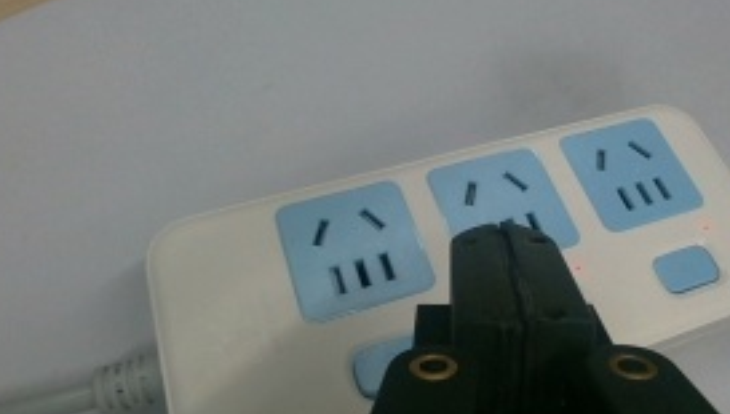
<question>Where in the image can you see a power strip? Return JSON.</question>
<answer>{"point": [434, 268]}</answer>
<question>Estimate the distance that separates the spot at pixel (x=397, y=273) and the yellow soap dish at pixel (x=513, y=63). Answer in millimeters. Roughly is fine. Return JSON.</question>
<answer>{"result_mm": null}</answer>
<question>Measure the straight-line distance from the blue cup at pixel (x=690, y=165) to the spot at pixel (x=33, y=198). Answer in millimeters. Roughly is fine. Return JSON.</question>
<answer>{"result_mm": null}</answer>
